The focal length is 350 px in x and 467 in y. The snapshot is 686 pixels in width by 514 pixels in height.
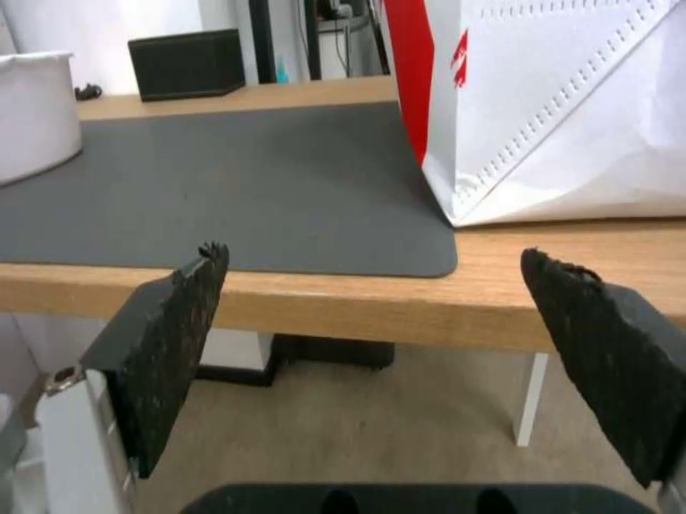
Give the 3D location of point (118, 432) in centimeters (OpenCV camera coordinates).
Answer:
(-4.8, 2.8, 7.3)

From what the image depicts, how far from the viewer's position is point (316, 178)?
1.077 feet

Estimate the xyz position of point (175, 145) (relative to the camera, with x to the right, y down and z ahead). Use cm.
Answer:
(-22.3, -11.2, 45.8)

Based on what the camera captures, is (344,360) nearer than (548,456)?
No

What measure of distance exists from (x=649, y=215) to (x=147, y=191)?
407 millimetres

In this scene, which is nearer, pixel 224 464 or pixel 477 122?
pixel 477 122

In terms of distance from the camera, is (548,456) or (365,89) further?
(548,456)

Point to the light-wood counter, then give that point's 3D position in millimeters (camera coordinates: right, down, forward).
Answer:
(343, 307), at (0, 21, 202)

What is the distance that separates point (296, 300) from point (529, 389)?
923 mm

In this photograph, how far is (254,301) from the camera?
0.21m

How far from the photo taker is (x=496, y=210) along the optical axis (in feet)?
0.74

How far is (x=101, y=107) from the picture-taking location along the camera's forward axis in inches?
30.22

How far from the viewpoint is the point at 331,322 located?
0.21 m

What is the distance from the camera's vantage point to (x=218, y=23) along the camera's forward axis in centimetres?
89.4

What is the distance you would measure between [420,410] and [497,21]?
103.6 cm

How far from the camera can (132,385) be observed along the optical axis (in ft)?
0.24

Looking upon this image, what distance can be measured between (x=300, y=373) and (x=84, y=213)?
1003mm

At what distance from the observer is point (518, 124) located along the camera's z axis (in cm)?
20.7
